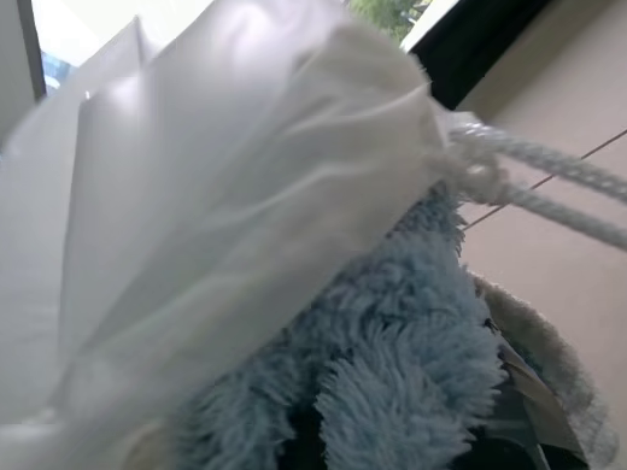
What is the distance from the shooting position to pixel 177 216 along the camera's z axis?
74 mm

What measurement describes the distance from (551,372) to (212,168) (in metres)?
0.073

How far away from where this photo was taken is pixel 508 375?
0.062 meters

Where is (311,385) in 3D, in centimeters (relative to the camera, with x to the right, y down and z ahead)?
(0.0, 2.0, 6.2)

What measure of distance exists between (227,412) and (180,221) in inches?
1.16

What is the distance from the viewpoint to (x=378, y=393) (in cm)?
5.7

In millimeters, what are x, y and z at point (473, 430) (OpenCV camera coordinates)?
(20, 24, 57)

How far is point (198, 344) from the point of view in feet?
0.210

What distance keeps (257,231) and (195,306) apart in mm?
13

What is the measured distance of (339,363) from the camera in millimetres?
61

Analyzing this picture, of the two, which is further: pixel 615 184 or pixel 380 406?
pixel 615 184

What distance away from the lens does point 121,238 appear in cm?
8.9

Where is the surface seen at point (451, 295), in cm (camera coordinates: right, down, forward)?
(1.9, 0.8, 6.4)

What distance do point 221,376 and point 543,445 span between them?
0.042m

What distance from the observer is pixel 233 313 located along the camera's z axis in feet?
0.212

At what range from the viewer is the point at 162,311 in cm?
6.8

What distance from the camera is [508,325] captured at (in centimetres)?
8.8

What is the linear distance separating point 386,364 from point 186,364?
1.06 inches
